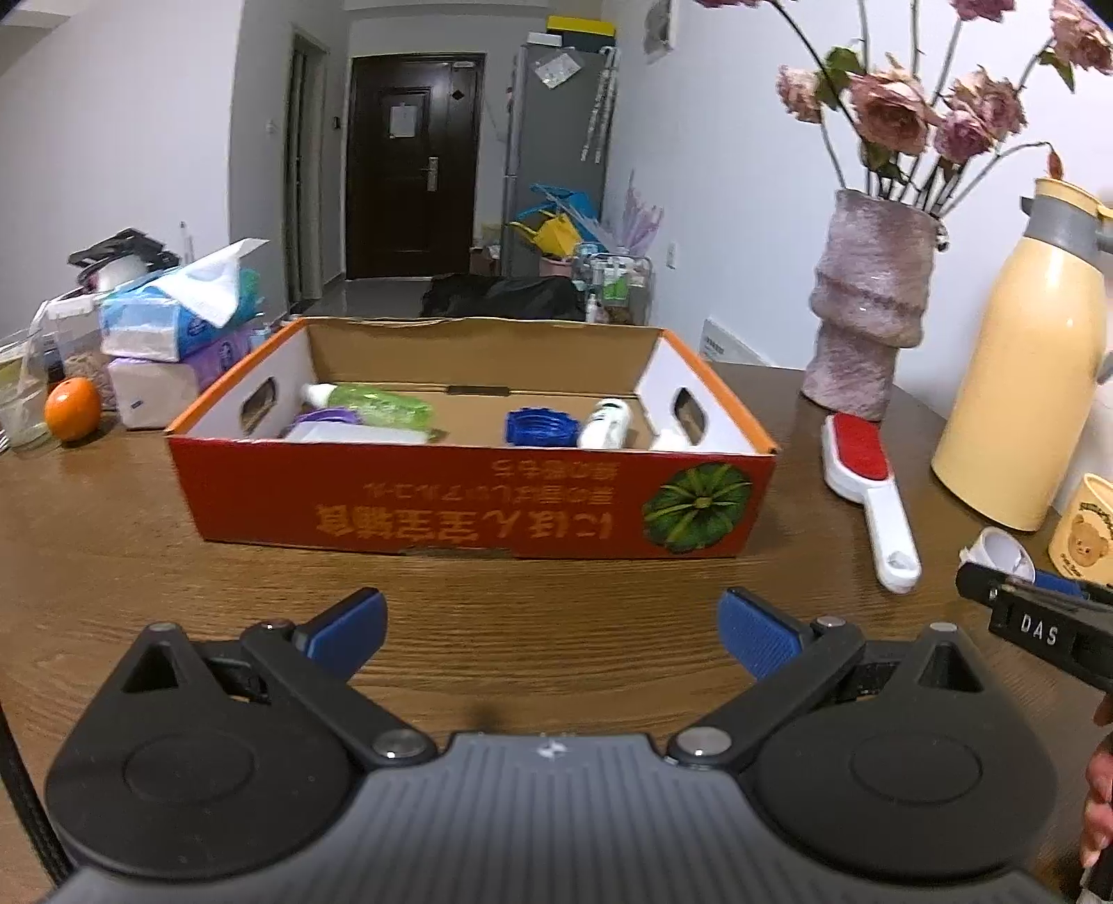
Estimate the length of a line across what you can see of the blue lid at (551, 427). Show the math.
Actual size ≈ 5.4 cm
Edge pixels: (505, 427), (581, 427)
Apparent size = 581 - 505 = 76 px
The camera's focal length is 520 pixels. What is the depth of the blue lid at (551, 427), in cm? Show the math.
Depth = focal length · actual size / apparent size = 520 · 5.4 / 76 = 36.9 cm
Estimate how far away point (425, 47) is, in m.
3.29
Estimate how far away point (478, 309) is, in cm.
147.3
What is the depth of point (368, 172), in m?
3.83
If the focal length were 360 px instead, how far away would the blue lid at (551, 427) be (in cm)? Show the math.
Depth = focal length · actual size / apparent size = 360 · 5.4 / 76 = 25.6 cm
